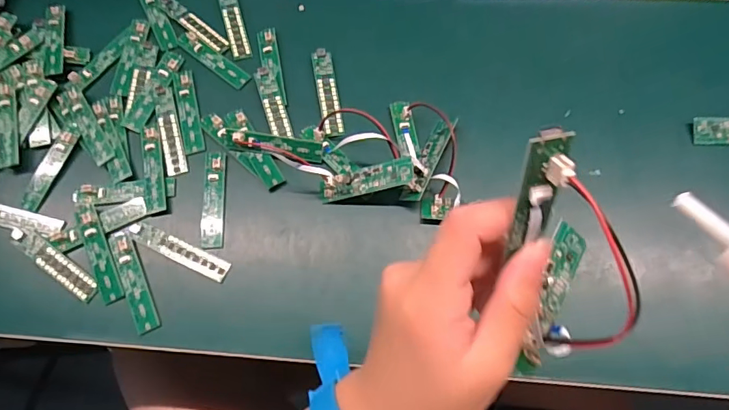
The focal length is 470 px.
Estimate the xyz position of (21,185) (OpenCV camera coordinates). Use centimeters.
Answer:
(-29.6, -1.7, 40.7)

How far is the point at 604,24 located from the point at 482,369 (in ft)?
1.240

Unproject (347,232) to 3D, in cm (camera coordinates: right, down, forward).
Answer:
(-1.3, 2.2, 38.0)

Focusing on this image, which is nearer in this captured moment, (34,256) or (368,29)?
(34,256)

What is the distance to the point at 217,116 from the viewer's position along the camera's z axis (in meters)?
0.417

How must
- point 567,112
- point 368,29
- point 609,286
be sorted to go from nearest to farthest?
point 609,286, point 567,112, point 368,29

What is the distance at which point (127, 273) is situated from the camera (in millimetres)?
373

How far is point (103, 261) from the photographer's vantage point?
37.7cm

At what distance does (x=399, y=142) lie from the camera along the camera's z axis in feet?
1.325

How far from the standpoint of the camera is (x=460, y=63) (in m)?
0.428

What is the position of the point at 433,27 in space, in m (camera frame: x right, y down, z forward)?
(0.064, -0.166, 0.442)

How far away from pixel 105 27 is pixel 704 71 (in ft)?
1.809

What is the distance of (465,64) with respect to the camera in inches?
16.84

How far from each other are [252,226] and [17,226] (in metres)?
0.192

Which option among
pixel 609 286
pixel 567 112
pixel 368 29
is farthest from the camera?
pixel 368 29

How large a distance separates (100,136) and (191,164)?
3.31 inches

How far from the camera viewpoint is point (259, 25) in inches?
17.67

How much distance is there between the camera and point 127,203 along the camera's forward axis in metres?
0.395

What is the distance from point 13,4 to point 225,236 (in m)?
0.336

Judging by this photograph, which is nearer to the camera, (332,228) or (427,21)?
(332,228)

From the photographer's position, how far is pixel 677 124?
15.68 inches

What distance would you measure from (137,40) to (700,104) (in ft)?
1.661

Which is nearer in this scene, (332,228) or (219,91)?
(332,228)
